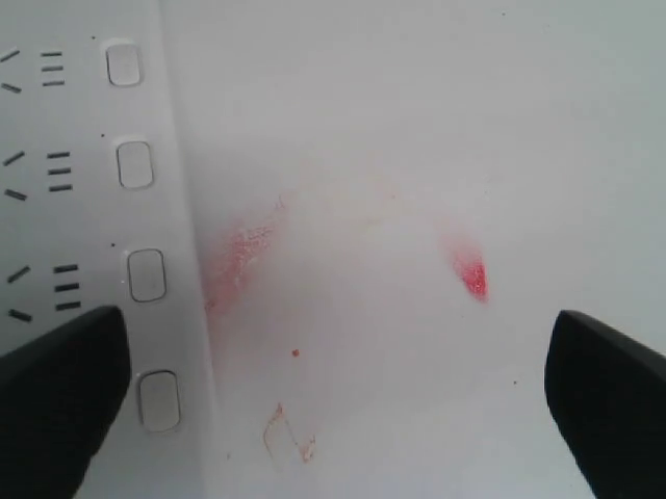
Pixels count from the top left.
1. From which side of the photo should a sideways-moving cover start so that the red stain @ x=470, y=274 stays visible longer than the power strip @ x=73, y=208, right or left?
left
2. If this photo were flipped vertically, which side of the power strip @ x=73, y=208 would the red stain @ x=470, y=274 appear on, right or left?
right
